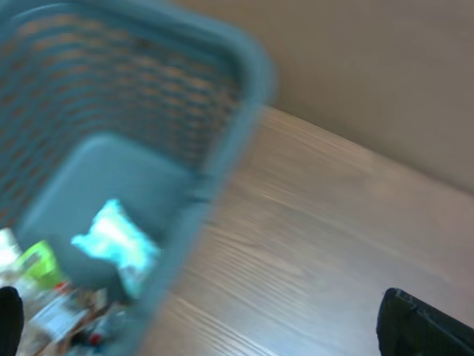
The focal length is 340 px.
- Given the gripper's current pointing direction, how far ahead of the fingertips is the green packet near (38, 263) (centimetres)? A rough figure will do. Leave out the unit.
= 28
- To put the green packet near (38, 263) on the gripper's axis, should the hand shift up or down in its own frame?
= down
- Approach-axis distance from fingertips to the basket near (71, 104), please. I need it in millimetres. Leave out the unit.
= 411
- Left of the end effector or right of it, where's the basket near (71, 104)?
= left
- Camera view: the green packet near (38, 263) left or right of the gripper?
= left
